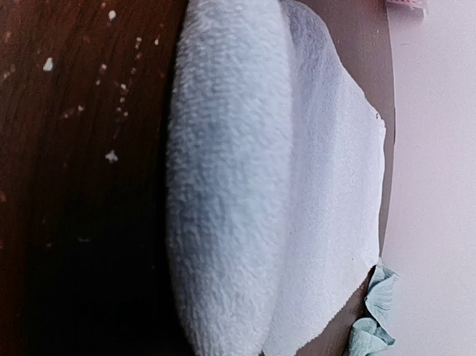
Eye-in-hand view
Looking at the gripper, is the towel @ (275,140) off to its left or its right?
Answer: right
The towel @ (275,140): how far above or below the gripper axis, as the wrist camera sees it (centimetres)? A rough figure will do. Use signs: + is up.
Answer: 7
